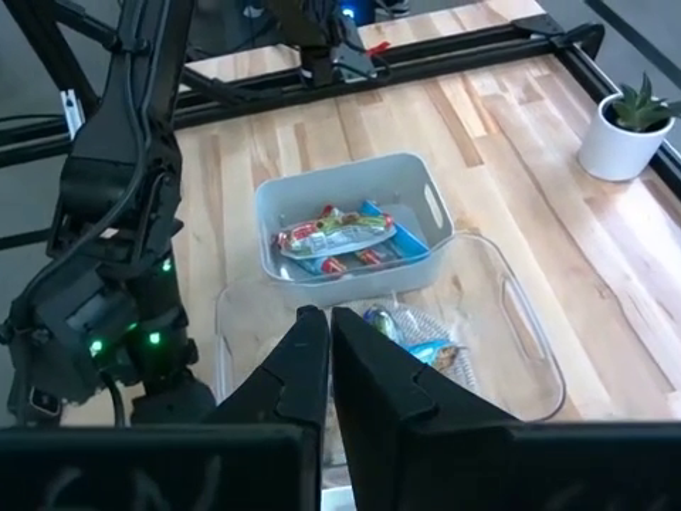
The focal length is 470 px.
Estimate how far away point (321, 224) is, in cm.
52.0
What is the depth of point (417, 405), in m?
0.064
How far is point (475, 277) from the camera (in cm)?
51.0
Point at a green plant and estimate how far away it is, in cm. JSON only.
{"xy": [643, 111], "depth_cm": 50.8}
